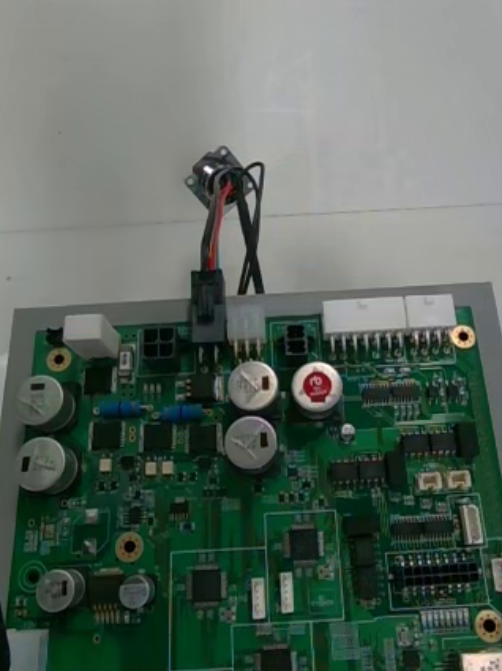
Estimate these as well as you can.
(1) nearer the camera? the point at x=84, y=300 or the point at x=176, y=542
Solution: The point at x=176, y=542
(2) How far from the camera would you say the point at x=198, y=332 is?
Solution: Approx. 23.6 cm
(3) Could you estimate how far the point at x=289, y=324 is from the camera?
Solution: Approx. 24.3 cm
(4) Camera-wise, the point at x=188, y=316 or the point at x=431, y=10, which is closer?
Solution: The point at x=188, y=316
(5) Looking at this photo, what's the depth of the point at x=199, y=224?
Solution: Approx. 42.8 cm
(6) need distance the point at x=431, y=10 to the point at x=176, y=542
Solution: Approx. 46.7 cm
